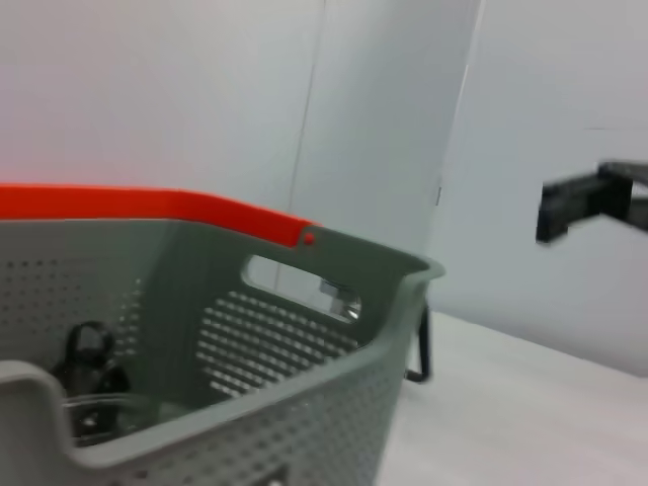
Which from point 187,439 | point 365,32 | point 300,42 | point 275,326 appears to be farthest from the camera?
point 365,32

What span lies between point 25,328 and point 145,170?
149mm

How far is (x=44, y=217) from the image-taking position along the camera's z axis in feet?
1.38

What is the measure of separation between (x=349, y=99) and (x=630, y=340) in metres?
0.54

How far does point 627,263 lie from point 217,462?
2.645ft

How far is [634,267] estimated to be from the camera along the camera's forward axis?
0.88m

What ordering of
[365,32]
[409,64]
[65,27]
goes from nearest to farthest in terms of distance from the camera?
[65,27], [365,32], [409,64]

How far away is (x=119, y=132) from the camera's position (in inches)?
18.30

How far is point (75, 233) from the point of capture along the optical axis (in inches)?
17.20

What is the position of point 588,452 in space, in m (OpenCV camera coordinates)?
(0.262, 0.199, 0.602)

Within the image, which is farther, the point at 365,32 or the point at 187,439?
the point at 365,32

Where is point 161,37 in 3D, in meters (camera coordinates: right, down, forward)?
(-0.118, -0.159, 0.472)

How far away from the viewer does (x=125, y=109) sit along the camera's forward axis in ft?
1.52

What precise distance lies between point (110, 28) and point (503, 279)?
0.71m

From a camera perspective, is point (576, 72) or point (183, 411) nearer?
point (183, 411)

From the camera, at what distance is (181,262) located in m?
0.50

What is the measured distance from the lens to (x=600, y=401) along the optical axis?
0.74 m

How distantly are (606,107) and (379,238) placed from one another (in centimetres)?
36.9

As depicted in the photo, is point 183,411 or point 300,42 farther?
point 300,42

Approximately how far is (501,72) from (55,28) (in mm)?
705

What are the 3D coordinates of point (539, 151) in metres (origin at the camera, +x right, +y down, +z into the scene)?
(0.329, -0.142, 0.923)

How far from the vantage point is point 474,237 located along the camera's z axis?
3.212ft

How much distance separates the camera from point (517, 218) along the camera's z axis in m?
0.95
